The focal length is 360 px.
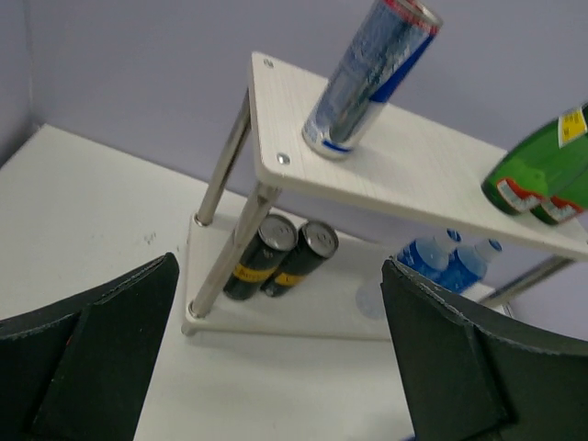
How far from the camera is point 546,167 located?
0.378 meters

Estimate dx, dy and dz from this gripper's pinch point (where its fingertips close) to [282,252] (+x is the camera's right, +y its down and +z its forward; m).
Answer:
(-0.006, 0.017, 0.282)

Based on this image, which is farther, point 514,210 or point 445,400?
point 514,210

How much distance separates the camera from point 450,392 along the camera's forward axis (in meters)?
0.086

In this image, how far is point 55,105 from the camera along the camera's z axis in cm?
62.6

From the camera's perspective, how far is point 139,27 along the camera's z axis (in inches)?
20.75

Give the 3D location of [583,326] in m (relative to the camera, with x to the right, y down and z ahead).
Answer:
(0.657, 0.234, 0.802)

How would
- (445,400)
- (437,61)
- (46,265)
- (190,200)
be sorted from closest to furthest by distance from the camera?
(445,400) → (46,265) → (437,61) → (190,200)

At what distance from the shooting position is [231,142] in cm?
47.1

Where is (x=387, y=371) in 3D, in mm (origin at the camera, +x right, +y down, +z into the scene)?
(169, 266, 639)

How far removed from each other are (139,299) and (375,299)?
544mm

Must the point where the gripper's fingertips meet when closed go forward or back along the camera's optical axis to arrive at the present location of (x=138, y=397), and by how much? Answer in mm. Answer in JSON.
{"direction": "back", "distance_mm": 35}

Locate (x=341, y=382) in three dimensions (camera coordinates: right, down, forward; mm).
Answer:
(80, 262, 587)

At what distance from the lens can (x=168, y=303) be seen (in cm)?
14.2

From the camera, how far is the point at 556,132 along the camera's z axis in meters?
0.373

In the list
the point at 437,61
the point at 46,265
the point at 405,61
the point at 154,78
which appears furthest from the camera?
the point at 154,78

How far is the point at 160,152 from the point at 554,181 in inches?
24.57

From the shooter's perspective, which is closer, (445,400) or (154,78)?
(445,400)

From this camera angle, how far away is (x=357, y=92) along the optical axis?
0.935 ft

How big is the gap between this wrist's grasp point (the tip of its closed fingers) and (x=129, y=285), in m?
0.060

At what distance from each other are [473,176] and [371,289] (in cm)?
27.3

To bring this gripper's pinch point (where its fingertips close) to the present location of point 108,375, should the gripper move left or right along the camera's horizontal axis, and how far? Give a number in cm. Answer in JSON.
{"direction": "left", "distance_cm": 4.4}

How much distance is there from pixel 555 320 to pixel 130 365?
40.82 inches

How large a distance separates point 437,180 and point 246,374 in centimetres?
37.8

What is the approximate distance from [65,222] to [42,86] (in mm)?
246

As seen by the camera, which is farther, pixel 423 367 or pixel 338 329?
pixel 338 329

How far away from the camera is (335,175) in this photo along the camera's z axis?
1.051 feet
